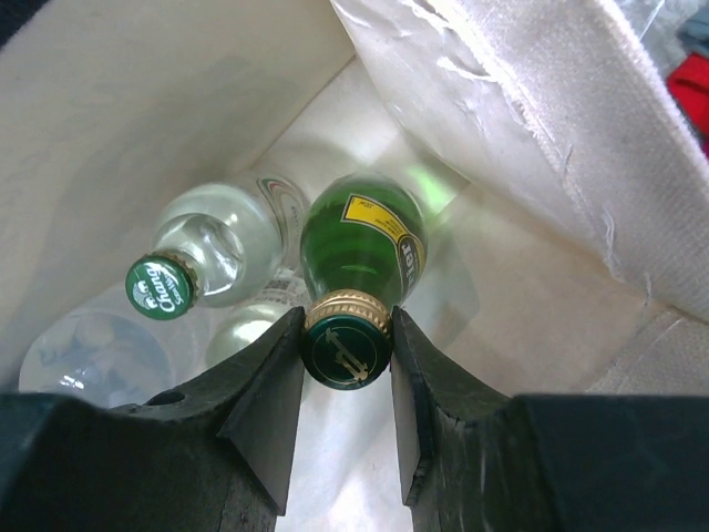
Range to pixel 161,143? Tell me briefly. Roughly 7.7 inches from the viewpoint.
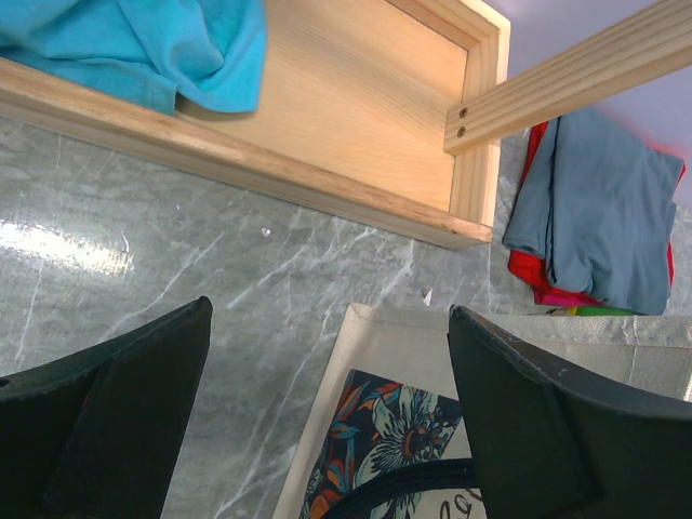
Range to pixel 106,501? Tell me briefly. Roughly 3.5 inches from the viewpoint.
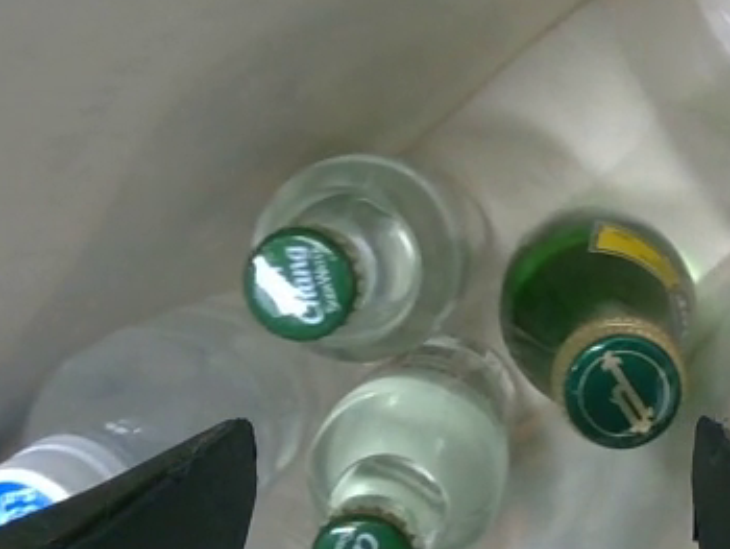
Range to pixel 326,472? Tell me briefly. Roughly 9.7 inches from the viewpoint.
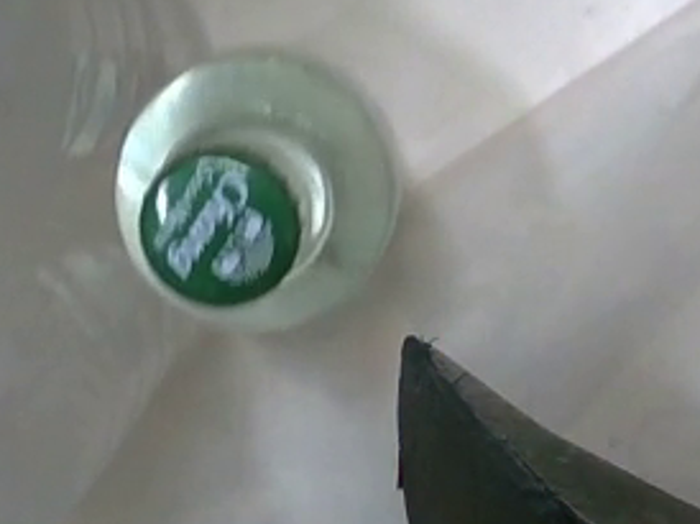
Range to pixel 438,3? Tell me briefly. Roughly 12.7 inches from the viewpoint.
